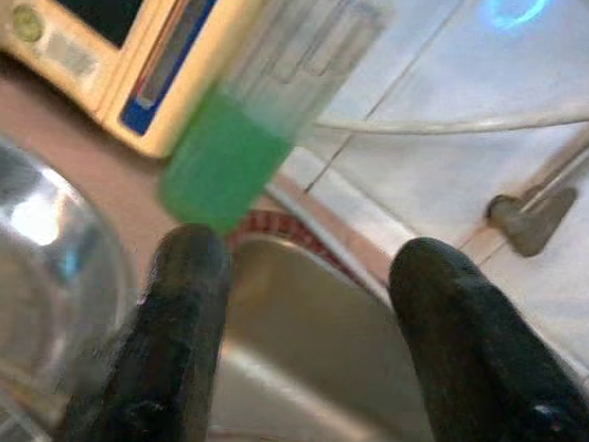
- What is the distance between the camera and pixel (398, 302), in cm?
- About 10.0 cm
- Please report the distance between the lens and pixel (269, 153). Report lengths in cm.
- About 25.9 cm
- For my depth test, please say which of pixel (327, 402) and pixel (170, 249) is the farther object.
- Pixel (327, 402)
- Identify whichever of pixel (242, 227) and pixel (476, 340) lies farther from the camera.
- Pixel (242, 227)
- I'd like the distance from the camera to pixel (256, 140). Report lengths in cm.
- About 25.2 cm
